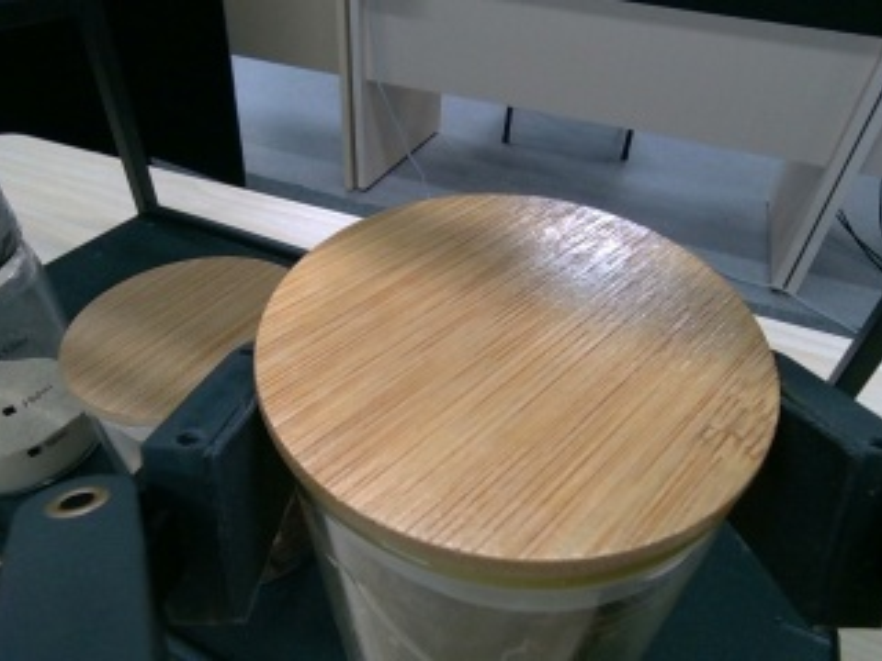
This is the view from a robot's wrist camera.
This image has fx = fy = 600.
Q: Determine whether the wooden lid at pixel (519, 392) is narrower than 3 cm.
A: No.
Q: What's the depth of the wooden lid at pixel (519, 392) in this frame?
A: 6.2 cm.
